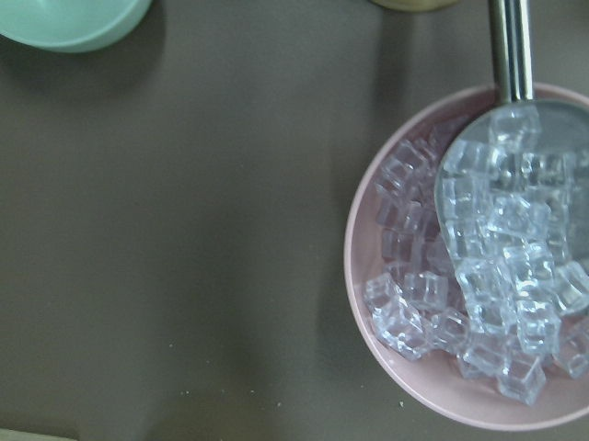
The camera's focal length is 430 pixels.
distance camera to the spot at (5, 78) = 33.1 centimeters
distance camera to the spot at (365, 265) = 30.6 centimeters
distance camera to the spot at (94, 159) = 33.4 centimeters
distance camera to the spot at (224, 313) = 33.9 centimeters
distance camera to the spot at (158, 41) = 33.2 centimeters
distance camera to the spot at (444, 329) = 28.6 centimeters
